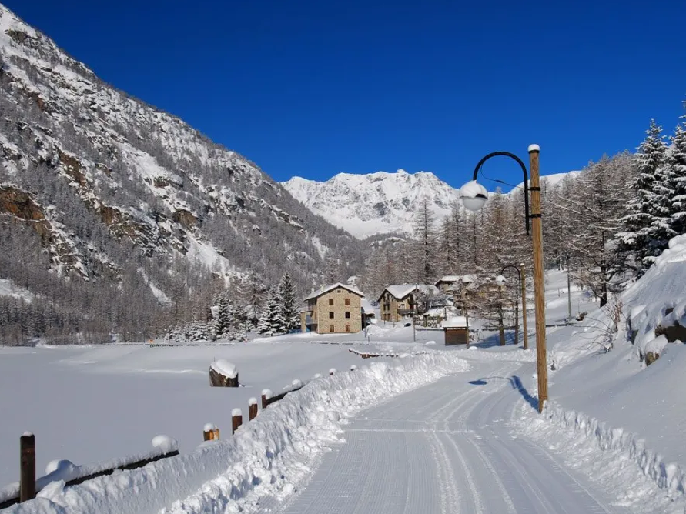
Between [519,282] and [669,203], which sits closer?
[669,203]

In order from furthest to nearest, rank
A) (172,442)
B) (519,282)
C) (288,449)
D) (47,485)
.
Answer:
(519,282) > (288,449) > (172,442) > (47,485)

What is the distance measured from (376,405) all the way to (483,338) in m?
38.9

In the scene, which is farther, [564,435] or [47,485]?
[564,435]

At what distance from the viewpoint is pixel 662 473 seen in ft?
22.0

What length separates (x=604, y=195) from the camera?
139 ft

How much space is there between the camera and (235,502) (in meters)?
7.00

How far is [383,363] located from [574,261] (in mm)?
44245

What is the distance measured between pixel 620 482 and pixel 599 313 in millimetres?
20729

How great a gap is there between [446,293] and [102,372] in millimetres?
37860

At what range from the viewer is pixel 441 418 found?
533 inches

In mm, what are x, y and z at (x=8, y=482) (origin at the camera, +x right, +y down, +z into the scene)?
(-6907, 4672, 11973)

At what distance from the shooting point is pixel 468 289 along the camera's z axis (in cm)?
4701

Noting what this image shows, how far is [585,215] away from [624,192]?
3.51 meters

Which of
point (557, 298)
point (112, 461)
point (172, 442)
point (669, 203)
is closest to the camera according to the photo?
point (112, 461)

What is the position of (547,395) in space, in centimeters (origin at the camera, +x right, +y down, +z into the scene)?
(493, 335, 1335)

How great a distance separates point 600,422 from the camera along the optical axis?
9.41m

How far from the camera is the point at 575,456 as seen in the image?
908 cm

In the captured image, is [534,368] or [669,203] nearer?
[534,368]

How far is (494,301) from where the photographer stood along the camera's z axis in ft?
142

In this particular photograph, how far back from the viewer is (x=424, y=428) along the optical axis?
1223cm

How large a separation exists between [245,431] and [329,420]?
14.4 feet

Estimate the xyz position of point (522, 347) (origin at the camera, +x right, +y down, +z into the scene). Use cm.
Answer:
(1262, 636, 3910)
